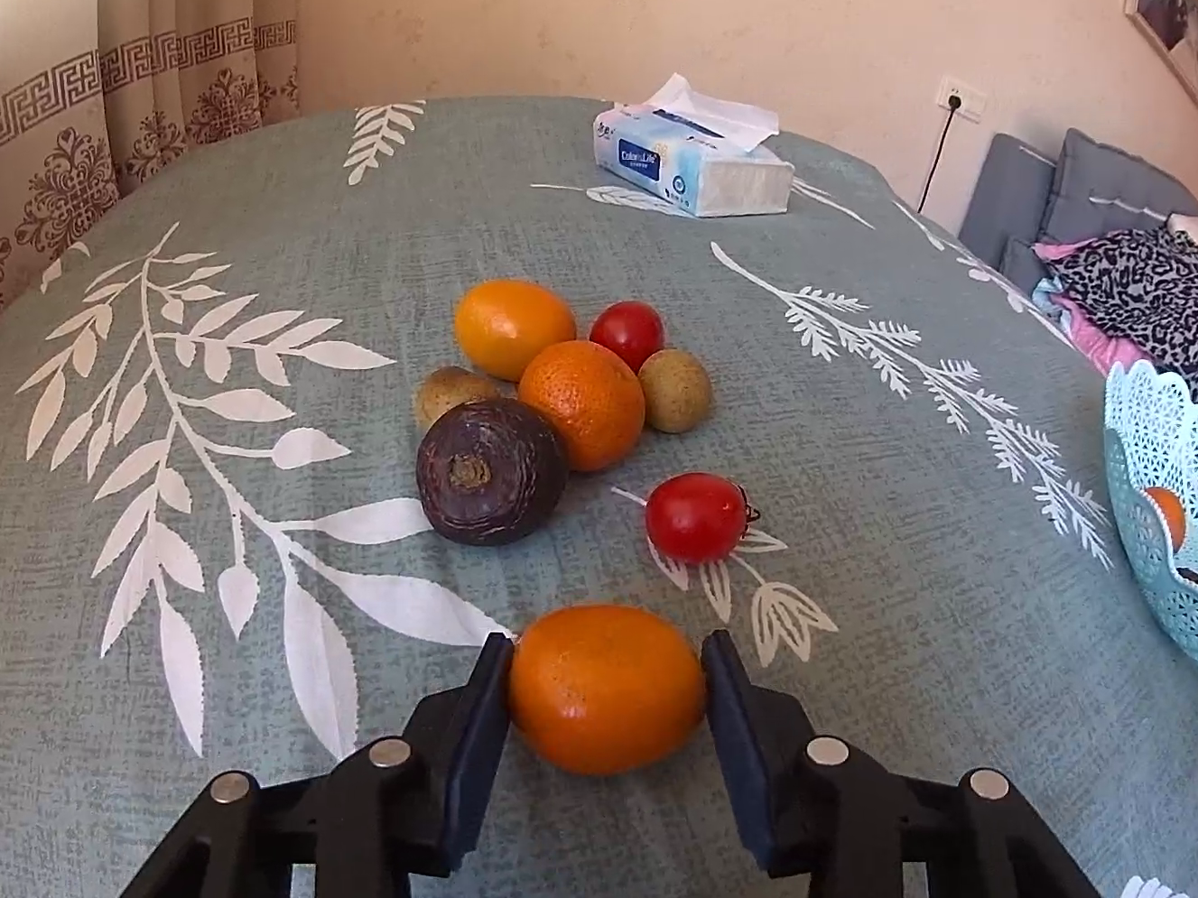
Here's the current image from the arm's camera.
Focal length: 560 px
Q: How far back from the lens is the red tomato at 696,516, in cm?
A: approx. 14.6 cm
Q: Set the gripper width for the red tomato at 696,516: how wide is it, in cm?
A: approx. 2.8 cm
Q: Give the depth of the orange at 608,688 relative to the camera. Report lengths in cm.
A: approx. 9.9 cm
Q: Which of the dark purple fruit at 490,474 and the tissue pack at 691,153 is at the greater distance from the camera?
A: the tissue pack
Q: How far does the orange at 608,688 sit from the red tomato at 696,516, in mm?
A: approx. 60 mm
